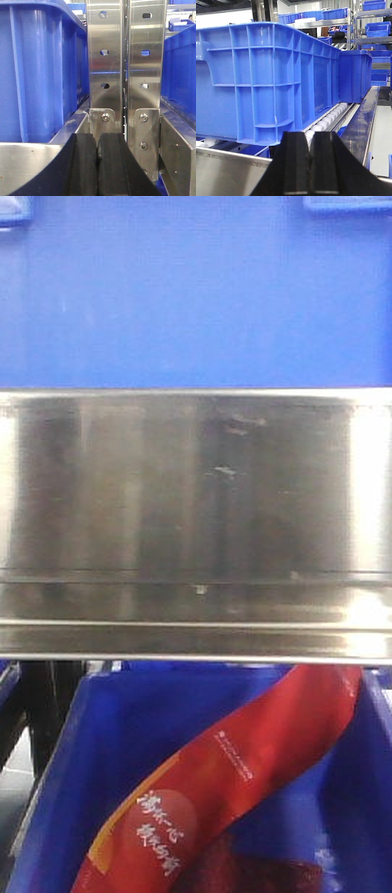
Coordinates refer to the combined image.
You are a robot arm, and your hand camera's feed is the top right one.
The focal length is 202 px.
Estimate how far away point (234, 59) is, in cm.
27.6
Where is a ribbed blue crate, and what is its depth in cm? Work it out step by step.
Pixel: (259, 81)
Edges: (259, 22), (259, 145)
Span in the image = 145 - 22 = 123 px
Real span: about 16.2 cm
Depth = focal length * real span / span in the image = 202 * 16.2 / 123 = 26.6 cm
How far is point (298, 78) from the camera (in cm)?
32.6
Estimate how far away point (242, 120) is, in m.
0.291
